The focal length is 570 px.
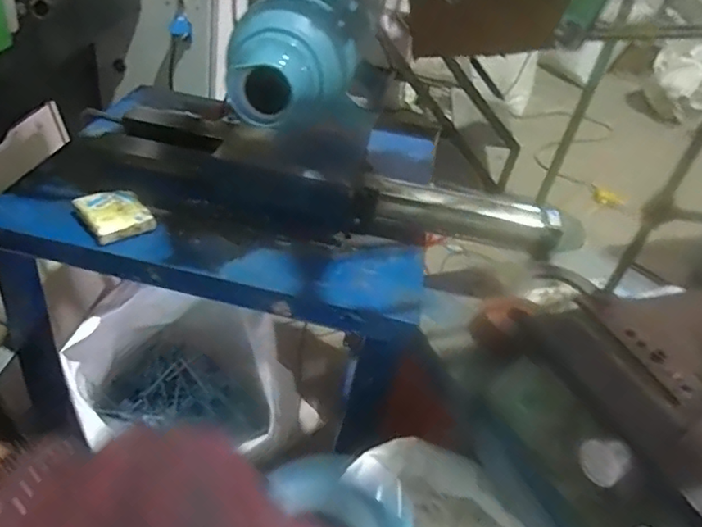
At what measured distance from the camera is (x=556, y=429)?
0.631 metres

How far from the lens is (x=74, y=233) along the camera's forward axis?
76.7cm

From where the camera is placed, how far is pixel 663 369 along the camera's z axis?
2.065 ft

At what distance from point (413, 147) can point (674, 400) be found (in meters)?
0.674

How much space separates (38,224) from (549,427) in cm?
70.4

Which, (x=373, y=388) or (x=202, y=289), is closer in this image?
(x=202, y=289)

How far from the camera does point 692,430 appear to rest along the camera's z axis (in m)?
0.559

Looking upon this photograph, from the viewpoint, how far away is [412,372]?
100.0 cm

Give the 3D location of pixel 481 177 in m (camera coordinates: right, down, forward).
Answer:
(0.542, -0.359, 2.554)

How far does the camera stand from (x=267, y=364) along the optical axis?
859 millimetres

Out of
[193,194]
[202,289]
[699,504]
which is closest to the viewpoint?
[699,504]

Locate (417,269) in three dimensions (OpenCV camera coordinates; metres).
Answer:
(0.095, 0.011, 0.867)

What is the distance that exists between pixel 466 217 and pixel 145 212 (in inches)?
18.29

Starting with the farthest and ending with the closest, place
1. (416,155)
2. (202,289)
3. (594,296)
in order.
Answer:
(416,155), (202,289), (594,296)

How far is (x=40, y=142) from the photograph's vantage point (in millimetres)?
1220

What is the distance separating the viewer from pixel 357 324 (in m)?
0.766

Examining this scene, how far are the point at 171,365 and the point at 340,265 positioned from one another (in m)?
0.535

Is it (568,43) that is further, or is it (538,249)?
(538,249)

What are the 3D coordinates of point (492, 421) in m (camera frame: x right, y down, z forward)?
(0.168, 0.192, 0.702)

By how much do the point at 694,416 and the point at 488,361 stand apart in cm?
24.4

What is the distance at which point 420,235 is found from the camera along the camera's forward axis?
0.941m

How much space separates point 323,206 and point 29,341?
0.569 m
